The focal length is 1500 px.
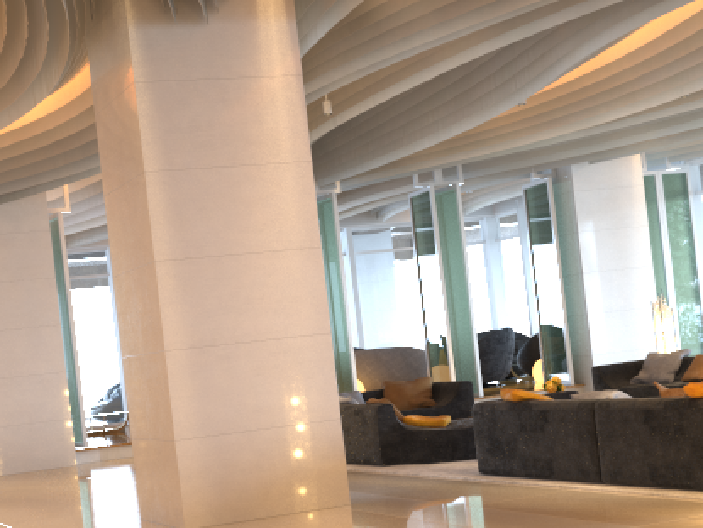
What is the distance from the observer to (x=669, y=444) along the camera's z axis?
30.7 ft

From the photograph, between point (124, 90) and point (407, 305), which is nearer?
point (124, 90)

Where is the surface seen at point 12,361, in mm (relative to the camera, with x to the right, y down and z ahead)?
(-4408, 1269, 19418)

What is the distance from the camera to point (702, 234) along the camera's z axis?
80.0 ft

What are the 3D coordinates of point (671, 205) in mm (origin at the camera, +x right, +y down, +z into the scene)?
(5079, -914, 24062)

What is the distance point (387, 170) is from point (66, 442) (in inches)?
231

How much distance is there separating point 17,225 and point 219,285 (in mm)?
9721

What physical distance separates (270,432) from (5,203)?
395 inches

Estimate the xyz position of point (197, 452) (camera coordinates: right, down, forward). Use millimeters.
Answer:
(-1074, 1316, 10378)

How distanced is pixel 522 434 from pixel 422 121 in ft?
24.8

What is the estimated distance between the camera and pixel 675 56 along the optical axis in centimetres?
1591

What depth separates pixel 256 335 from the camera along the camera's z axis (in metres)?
10.6

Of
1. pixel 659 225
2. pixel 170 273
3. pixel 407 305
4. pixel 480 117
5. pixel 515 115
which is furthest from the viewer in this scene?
pixel 407 305

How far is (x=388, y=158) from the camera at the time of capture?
19.8 m

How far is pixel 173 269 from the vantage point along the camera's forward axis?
10.4 m

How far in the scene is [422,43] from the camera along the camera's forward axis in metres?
12.2

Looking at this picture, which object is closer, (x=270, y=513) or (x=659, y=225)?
(x=270, y=513)

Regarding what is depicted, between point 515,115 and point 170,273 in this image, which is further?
point 515,115

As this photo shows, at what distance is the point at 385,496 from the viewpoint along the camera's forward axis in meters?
11.1

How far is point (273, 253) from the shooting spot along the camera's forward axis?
10.7m

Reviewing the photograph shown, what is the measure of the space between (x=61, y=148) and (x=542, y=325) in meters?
9.56

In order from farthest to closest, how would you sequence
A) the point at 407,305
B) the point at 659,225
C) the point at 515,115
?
the point at 407,305
the point at 659,225
the point at 515,115

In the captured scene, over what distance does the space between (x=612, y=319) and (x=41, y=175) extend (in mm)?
9312
